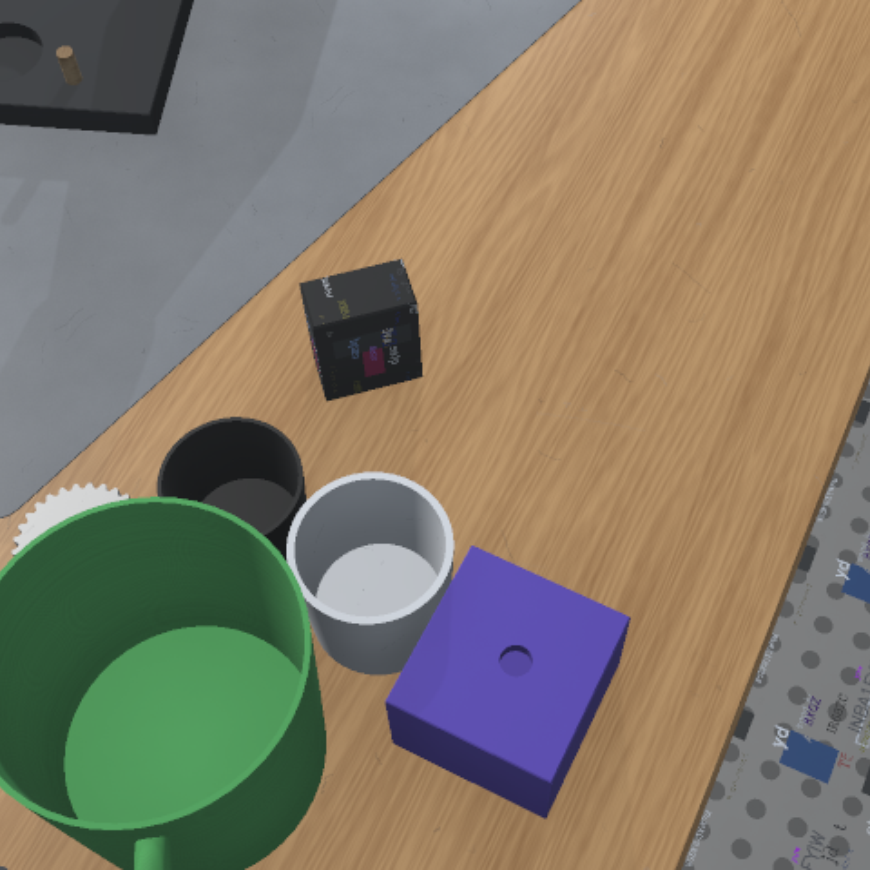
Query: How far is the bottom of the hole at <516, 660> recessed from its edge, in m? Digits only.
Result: 0.006
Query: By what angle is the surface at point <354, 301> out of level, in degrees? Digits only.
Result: 0
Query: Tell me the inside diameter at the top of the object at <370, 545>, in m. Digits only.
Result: 0.050
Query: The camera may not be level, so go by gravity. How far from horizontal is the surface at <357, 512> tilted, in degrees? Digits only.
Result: 88
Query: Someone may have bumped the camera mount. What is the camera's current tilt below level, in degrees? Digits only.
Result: 60
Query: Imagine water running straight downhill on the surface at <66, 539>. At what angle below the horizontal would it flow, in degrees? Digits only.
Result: 87
